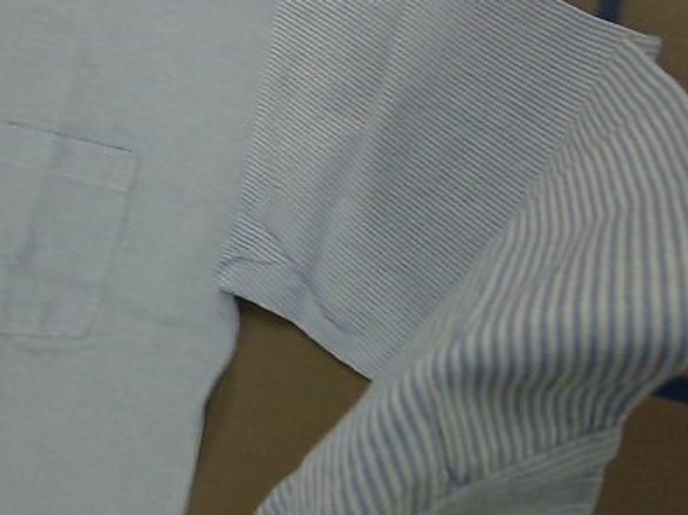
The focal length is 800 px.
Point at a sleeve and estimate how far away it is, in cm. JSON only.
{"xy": [475, 200], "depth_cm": 36.8}
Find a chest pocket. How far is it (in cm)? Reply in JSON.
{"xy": [44, 193], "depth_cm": 46.0}
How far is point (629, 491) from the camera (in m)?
0.324
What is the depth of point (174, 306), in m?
0.413
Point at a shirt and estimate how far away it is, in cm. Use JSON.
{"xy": [52, 89], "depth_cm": 47.3}
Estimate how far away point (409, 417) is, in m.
0.206
